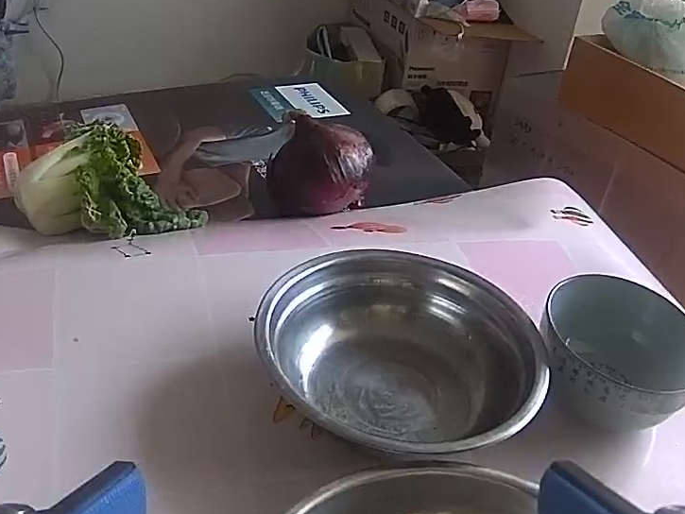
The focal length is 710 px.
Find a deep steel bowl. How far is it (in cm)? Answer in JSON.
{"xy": [402, 349], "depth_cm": 44.5}
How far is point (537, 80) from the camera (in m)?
1.151
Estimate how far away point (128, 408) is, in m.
0.388
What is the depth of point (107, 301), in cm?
45.6
